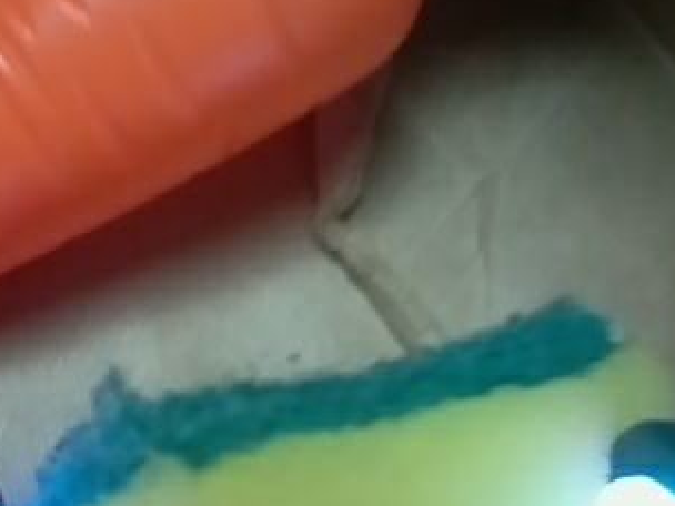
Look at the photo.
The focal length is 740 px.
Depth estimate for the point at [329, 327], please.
8.9 cm.

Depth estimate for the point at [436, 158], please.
9.3 cm.

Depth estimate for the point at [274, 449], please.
8.4 cm.

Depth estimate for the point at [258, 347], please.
8.7 cm.

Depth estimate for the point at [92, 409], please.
8.3 cm.

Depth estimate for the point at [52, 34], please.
5.9 cm.

